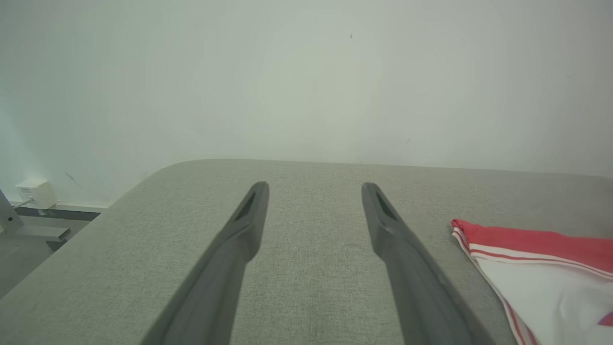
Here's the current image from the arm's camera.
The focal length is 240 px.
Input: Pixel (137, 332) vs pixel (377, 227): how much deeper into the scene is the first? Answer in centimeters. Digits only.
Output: 9.6
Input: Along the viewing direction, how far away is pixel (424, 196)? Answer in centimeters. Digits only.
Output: 35.5
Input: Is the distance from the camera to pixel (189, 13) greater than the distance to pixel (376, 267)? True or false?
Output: true
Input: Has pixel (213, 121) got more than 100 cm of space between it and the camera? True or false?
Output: false
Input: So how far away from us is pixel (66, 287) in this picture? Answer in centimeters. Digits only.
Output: 22.3
